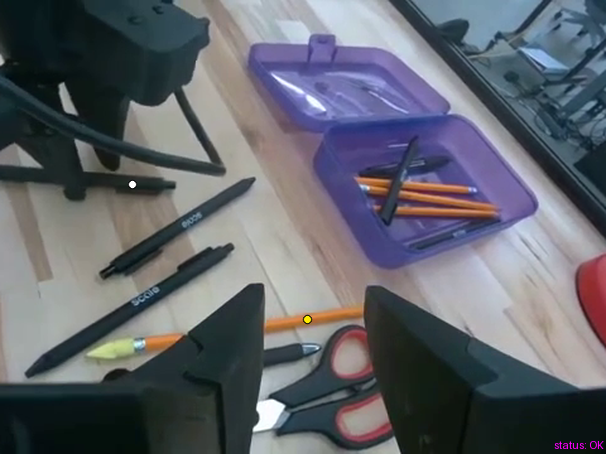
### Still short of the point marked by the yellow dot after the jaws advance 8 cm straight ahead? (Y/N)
Y

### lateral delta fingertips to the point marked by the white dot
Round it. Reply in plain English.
Compared with the fingertips, the point marked by the white dot sits off to the side by 12 cm to the left.

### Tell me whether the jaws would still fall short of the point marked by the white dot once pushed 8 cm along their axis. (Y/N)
Y

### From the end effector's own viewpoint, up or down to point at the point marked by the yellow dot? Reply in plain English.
Per the wrist feed, pointing the jaws at the point marked by the yellow dot needs a move down.

